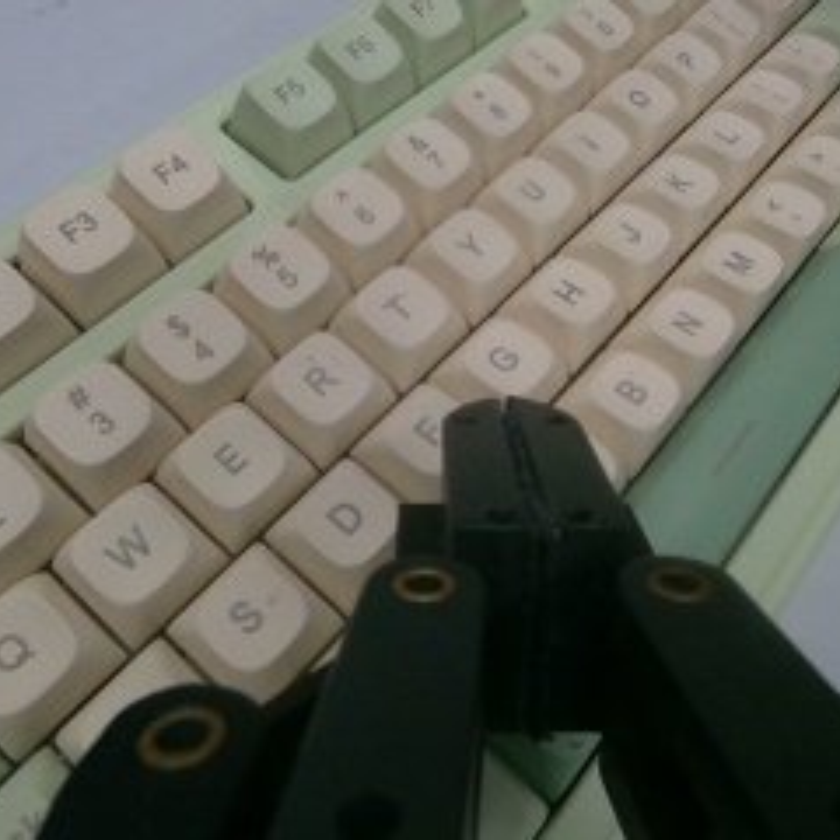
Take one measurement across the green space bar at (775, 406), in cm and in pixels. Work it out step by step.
Actual span ≈ 1.7 cm
Edges: (722, 371), (810, 429)
Span in the image = √((810 - 722)² + (429 - 371)²) = 105 px
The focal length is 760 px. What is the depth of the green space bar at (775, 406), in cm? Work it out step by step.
Distance from the camera = focal length × actual span / span in the image = 760 × 1.7 / 105 = 12.3 cm
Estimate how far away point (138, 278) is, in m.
0.127
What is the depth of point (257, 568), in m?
0.105
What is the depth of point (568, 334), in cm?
12.9
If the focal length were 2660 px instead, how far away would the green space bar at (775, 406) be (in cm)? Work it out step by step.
Distance from the camera = focal length × actual span / span in the image = 2660 × 1.7 / 105 = 43.1 cm
